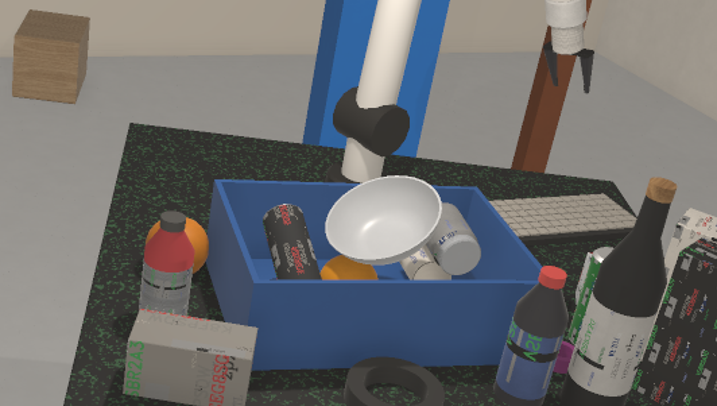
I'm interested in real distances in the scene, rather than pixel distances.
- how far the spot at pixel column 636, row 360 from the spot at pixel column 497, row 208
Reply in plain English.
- It comes to 0.52 meters.
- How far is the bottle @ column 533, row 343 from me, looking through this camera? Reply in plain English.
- It's about 1.28 meters away.
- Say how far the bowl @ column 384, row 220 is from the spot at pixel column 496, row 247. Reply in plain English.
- That's roughly 0.16 meters.
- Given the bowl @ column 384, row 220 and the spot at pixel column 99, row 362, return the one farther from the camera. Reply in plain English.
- The more distant is the bowl @ column 384, row 220.
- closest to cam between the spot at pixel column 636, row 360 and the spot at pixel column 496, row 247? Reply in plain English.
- Looks like the spot at pixel column 636, row 360.
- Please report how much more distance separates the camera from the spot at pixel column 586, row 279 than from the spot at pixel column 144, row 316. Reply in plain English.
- About 0.21 meters further away.
